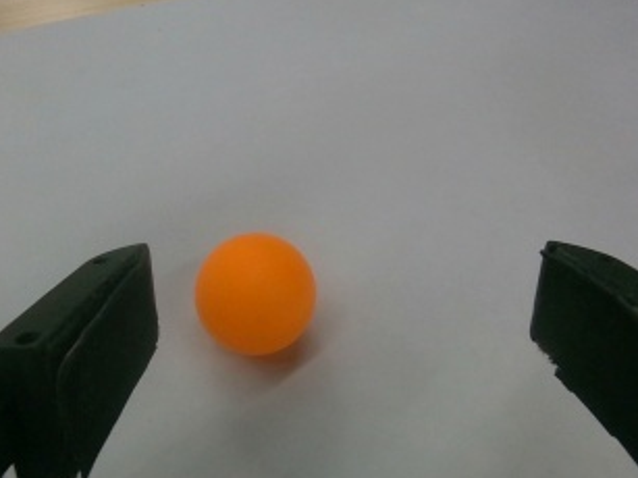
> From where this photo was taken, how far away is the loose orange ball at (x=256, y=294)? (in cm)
That's 13.5 cm.
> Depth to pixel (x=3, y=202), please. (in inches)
It's about 7.2 in away.
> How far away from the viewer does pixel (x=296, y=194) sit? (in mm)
Around 209 mm.
